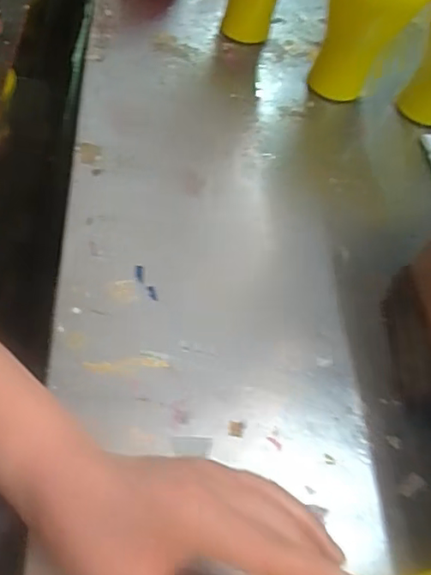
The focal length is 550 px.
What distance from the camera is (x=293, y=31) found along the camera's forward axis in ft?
2.56

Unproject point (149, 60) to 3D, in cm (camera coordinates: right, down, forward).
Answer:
(-8.6, -29.5, 68.3)

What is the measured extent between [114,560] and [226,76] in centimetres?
58.9

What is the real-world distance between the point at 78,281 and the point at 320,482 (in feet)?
0.82

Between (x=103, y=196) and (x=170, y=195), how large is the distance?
0.226ft

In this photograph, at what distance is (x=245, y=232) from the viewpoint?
0.54 metres

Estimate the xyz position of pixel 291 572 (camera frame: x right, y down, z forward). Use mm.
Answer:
(32, 125, 267)

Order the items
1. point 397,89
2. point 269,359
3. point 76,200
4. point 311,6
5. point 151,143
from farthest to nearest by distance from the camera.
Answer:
point 311,6
point 397,89
point 151,143
point 76,200
point 269,359

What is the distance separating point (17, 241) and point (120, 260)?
0.47 meters

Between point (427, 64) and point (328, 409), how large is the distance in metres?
0.42

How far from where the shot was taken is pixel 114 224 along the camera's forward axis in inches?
20.56

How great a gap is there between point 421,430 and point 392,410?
0.078 feet

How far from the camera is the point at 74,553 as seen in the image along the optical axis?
0.26 meters

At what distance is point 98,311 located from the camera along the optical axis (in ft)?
1.53

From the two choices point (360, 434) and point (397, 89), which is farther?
point (397, 89)

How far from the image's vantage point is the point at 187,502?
0.27m

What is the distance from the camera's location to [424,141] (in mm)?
481

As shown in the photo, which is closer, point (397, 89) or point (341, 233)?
point (341, 233)

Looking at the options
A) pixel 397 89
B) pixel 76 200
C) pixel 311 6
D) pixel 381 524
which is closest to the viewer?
pixel 381 524

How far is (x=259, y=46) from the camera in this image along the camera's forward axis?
2.407 ft

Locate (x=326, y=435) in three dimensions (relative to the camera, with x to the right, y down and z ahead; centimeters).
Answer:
(8.3, 11.2, 45.7)

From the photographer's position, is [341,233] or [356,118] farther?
[356,118]

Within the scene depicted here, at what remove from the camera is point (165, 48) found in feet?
2.32
